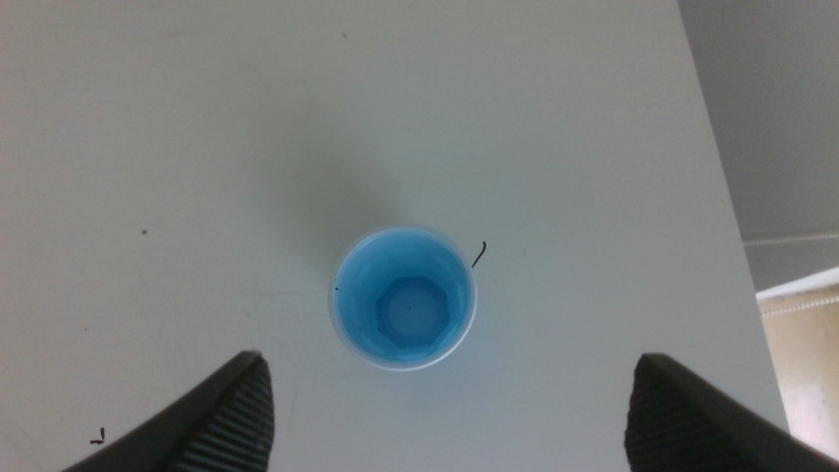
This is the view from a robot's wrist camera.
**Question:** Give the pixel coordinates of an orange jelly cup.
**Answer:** I can't tell, because I don't see any orange jelly cup.

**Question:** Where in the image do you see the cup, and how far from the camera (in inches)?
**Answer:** (403, 298), 14.5 inches

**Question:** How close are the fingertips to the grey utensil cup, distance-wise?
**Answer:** No grey utensil cup in view, so I can't say.

